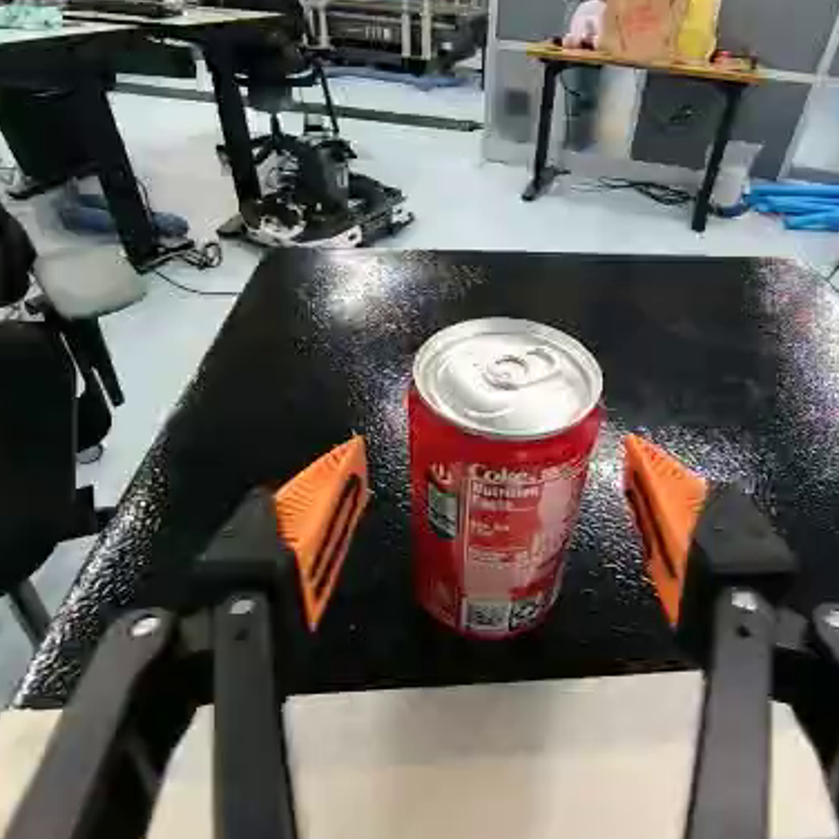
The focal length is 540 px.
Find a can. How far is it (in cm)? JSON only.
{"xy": [505, 391], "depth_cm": 14.6}
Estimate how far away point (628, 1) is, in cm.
221.1
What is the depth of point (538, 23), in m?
2.849
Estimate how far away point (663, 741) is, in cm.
16.8
